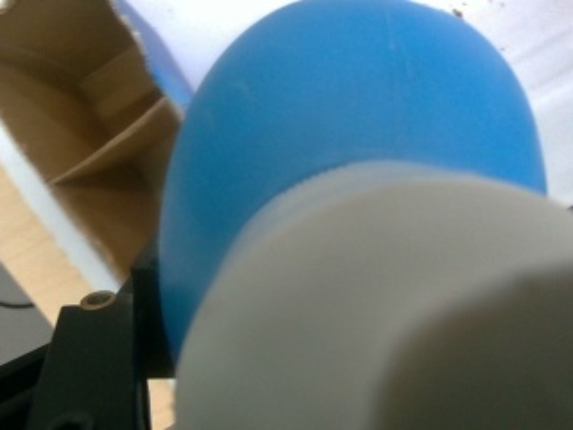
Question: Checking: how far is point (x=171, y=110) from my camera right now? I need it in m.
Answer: Roughly 0.258 m from the viewpoint.

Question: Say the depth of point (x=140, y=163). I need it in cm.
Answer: It's roughly 39.9 cm from the lens.

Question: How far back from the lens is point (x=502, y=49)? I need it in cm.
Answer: About 39.8 cm from the camera.

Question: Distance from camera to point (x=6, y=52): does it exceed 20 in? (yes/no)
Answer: no

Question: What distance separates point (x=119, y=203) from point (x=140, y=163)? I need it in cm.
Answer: Roughly 9.3 cm in a straight line.

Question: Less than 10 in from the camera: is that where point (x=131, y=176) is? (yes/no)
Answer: no

